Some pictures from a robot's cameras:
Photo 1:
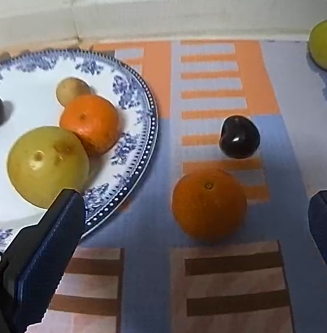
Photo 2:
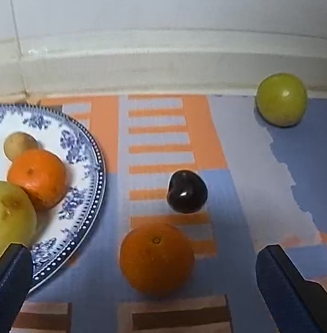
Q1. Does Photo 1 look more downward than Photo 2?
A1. Yes

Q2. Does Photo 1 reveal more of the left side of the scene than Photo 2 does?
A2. Yes

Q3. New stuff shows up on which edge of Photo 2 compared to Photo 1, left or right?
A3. Right

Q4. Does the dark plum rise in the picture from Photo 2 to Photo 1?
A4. Yes

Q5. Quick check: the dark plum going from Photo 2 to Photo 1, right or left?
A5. Right

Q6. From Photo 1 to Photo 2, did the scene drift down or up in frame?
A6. Down

